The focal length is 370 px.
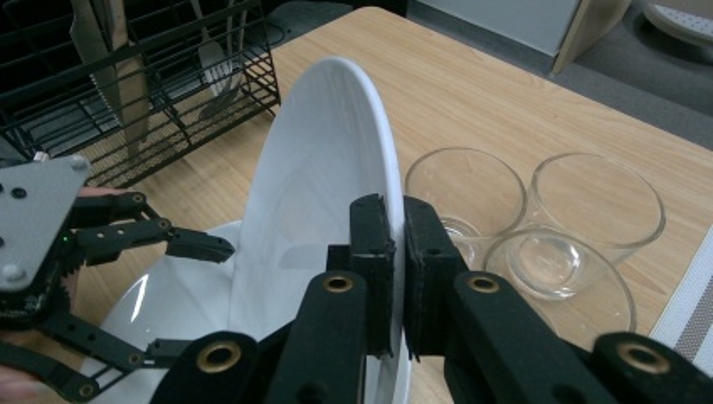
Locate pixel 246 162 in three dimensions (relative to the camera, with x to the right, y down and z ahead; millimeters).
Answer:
(-106, -39, 359)

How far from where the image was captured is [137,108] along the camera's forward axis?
280 mm

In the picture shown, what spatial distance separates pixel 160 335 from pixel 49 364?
0.271 feet

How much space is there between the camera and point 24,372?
0.16m

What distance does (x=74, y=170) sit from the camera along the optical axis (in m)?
0.15

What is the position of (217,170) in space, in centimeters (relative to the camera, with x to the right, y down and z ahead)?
(-13.2, -3.1, 35.2)

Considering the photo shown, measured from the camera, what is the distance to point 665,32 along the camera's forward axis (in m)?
1.59

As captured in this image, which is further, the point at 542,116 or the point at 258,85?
the point at 258,85

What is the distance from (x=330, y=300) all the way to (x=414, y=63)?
44.3cm

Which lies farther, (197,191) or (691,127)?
(691,127)

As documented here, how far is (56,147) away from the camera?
0.36 metres

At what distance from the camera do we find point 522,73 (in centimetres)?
43.9

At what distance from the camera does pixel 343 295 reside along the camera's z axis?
6.6cm

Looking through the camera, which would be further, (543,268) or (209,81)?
(209,81)

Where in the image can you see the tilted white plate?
[310, 192]

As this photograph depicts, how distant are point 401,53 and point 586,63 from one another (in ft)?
4.55

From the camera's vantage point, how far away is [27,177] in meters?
0.14

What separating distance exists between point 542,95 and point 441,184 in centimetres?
23.8
